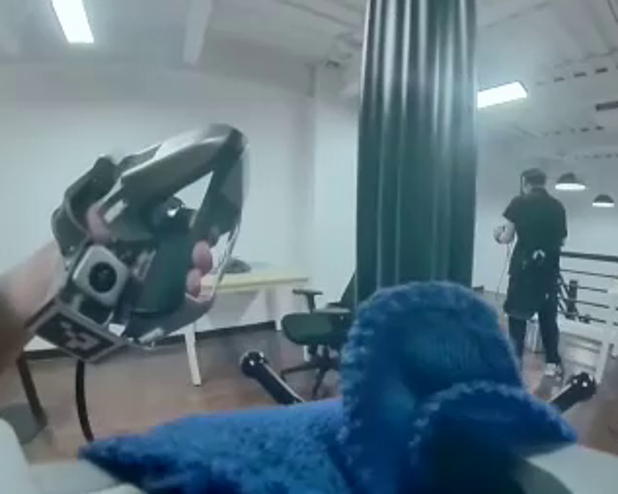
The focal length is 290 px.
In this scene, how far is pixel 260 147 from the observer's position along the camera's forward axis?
3233 mm

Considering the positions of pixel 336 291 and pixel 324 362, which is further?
pixel 336 291

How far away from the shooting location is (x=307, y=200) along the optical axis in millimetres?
3488

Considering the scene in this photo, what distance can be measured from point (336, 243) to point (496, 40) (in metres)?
2.844

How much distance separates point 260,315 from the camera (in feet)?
11.128

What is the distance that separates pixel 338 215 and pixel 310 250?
53.9 centimetres

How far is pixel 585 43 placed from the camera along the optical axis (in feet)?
5.302

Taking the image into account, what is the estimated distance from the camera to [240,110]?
10.165ft

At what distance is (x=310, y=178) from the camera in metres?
3.476

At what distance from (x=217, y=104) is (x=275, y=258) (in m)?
1.726

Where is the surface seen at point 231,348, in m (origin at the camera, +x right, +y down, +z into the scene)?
(-0.796, 0.972, 2.917)

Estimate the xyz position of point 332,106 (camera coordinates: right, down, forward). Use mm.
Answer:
(208, -1670, 3401)

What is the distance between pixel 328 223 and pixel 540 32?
9.904 feet

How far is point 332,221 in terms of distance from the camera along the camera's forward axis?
141.44 inches

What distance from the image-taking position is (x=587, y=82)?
204.3 cm

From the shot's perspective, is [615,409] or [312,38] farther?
[312,38]
